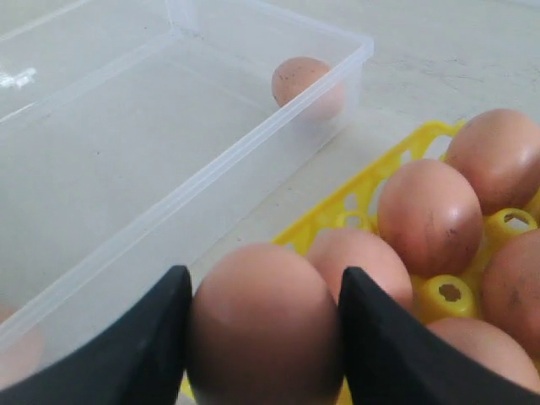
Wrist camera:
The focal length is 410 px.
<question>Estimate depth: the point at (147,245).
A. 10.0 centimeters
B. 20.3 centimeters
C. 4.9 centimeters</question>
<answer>B</answer>
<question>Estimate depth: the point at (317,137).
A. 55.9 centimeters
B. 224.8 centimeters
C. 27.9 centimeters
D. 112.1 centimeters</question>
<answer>C</answer>
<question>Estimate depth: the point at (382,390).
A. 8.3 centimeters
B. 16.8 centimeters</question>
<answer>A</answer>
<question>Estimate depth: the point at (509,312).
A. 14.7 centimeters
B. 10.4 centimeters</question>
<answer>A</answer>
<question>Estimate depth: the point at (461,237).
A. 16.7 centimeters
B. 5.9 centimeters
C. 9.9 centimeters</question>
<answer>A</answer>
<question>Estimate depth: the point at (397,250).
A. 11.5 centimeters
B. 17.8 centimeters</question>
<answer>B</answer>
